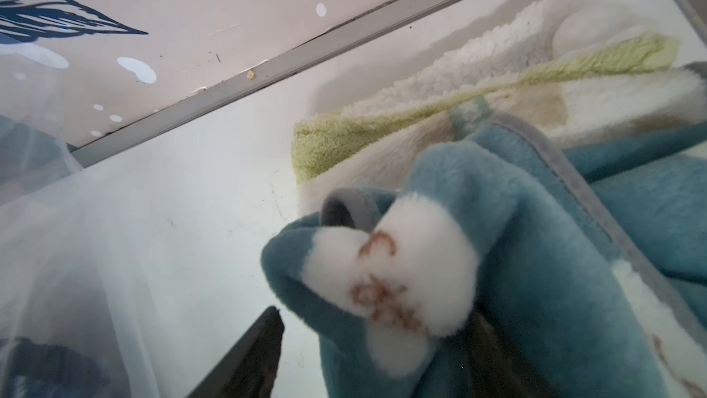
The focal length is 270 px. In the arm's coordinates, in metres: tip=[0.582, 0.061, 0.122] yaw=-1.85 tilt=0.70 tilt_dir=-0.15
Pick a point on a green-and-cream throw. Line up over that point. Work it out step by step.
Green-and-cream throw: at (335, 141)
Going straight down, the gripper lands at: (387, 276)
Error right in the image ≈ -0.031 m
Error up in the image ≈ 0.082 m
Image right, in the arm's axes = (cos(yaw), sin(yaw)) = (cos(-1.85), sin(-1.85)) = (-0.276, -0.961)
Image up, in the arm's axes = (-sin(yaw), cos(yaw)) = (0.961, -0.276)
Move = error right × image right + error up × image up = -0.031 × (-0.276, -0.961) + 0.082 × (0.961, -0.276) = (0.087, 0.007) m
Goal = tip + move = (0.582, 0.061) + (0.087, 0.007) = (0.669, 0.068) m
Length of the move = √(0.087² + 0.007²) = 0.087 m
Lined up before the move (within 0.02 m)? 0.087 ≥ 0.02, so no
